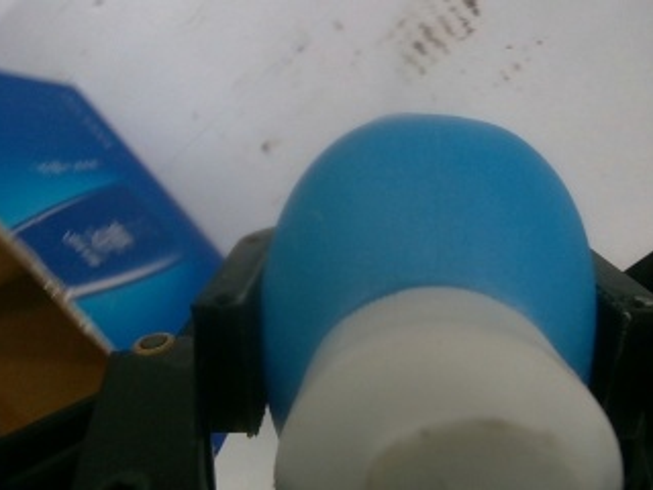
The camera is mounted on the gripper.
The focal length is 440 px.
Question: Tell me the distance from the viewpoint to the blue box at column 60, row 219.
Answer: Roughly 24.1 cm from the viewpoint.

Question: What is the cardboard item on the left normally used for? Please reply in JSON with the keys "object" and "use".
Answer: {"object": "cardboard box", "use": "packaging and storing products"}

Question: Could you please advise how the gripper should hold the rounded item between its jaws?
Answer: Gently but firmly, without squeezing hard.

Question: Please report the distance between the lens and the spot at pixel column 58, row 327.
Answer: Somewhere near 31.5 cm.

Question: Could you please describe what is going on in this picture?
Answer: A black gripper is holding a rounded blue object with a whitish cap-like end pointing towards the camera. To the left is a blue printed cardboard box with a brown inside. The white surface behind them has some dark smudges and specks on it.

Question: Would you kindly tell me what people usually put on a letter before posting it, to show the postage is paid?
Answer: A postage stamp.

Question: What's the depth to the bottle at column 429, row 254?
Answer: About 6.9 cm.

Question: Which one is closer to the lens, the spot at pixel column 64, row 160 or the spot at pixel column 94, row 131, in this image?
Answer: The closer one is the spot at pixel column 64, row 160.

